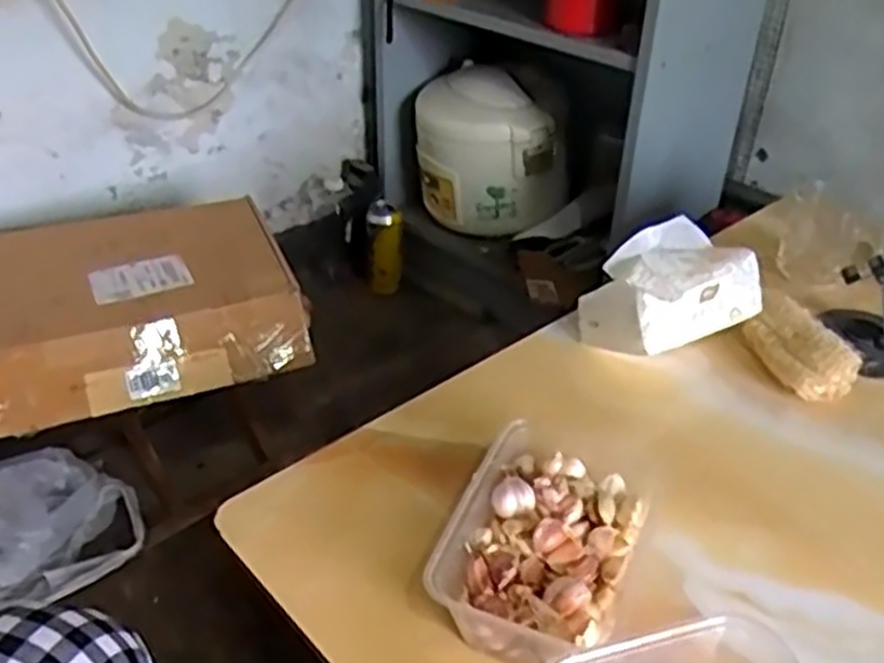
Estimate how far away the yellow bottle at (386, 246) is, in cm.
144.1
